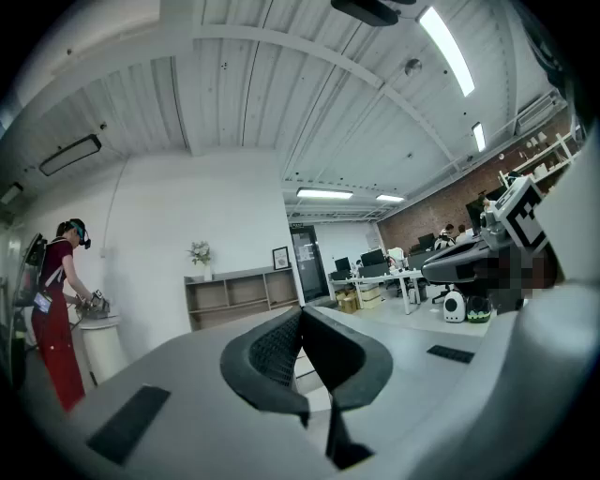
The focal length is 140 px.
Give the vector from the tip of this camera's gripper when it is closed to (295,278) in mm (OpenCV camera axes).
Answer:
(-56, 322, 1205)

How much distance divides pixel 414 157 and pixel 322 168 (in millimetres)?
2258

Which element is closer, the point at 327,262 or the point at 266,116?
the point at 266,116

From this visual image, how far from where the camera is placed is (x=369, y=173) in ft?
9.447

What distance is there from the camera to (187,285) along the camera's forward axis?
2.926ft

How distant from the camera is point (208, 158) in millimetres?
1347

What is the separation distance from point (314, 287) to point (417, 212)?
4557mm

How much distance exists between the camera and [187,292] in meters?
0.876

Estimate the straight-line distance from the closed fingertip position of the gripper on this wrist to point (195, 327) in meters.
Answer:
1.253

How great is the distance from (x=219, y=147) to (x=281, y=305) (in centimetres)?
192.6

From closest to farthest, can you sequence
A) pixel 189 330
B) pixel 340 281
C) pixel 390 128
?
pixel 189 330 → pixel 390 128 → pixel 340 281

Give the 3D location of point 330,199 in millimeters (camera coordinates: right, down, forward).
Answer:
(808, -1102, 3745)

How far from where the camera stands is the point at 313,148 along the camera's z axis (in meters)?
1.974

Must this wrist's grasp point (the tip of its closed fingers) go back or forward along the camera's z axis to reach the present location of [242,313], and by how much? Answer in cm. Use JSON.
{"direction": "forward", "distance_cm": 95.9}

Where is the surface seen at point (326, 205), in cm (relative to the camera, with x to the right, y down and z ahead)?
(69.9, -91.4, 374.2)

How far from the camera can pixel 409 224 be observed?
4518mm

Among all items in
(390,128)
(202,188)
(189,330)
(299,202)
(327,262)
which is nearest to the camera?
(189,330)

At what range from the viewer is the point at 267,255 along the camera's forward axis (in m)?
1.304

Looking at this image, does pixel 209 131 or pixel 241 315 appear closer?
pixel 241 315

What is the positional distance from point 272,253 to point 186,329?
3.322 ft

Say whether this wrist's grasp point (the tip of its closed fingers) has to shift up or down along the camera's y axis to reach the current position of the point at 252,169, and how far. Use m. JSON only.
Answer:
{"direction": "up", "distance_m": 0.884}

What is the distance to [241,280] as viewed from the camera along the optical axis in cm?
115.0

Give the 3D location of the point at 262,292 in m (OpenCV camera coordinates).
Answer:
(-0.336, 0.467, 1.190)

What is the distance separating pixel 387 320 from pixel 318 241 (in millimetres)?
3021

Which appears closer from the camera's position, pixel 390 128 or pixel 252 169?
pixel 252 169

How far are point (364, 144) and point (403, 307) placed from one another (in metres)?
3.241

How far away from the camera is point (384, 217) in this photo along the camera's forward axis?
5.216 meters
